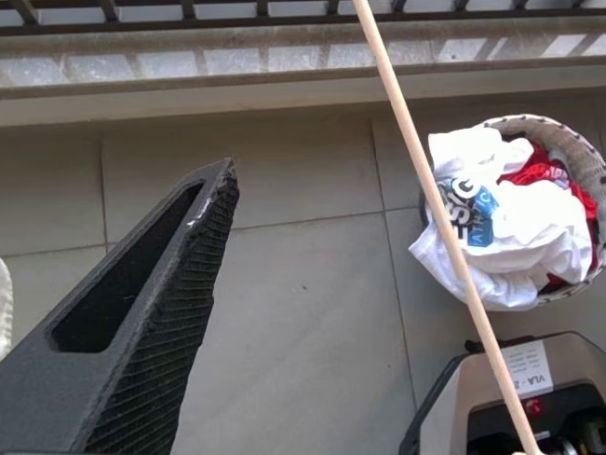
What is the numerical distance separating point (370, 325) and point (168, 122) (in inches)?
23.96

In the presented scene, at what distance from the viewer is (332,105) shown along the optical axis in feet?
4.430

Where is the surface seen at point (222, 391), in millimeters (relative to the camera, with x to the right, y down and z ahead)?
(-155, 327, 1278)

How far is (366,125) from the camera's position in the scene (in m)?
1.380

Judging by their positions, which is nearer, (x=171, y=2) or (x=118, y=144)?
(x=171, y=2)

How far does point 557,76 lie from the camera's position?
1297 millimetres

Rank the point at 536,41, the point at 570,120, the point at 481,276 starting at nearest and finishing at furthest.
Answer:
the point at 481,276 < the point at 536,41 < the point at 570,120

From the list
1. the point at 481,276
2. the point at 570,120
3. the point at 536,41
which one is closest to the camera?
the point at 481,276

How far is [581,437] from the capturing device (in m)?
1.110

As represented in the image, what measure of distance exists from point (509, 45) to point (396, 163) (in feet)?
1.194

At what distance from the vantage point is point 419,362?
1.304 metres

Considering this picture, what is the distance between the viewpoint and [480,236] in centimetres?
98.8

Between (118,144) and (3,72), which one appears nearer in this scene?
(3,72)

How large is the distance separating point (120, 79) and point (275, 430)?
73.3 centimetres

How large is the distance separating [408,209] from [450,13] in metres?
0.441

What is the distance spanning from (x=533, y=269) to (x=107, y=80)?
2.628 feet

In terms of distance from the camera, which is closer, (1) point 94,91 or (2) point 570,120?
(1) point 94,91

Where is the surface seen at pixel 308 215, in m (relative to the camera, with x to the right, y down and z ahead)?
(0.018, -0.027, 1.343)

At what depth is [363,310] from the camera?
4.317 ft

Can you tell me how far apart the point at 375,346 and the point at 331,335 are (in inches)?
3.82

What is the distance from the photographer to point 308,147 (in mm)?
1366

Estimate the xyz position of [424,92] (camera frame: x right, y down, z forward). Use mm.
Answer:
(273, -303, 1326)

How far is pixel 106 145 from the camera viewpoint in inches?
52.92
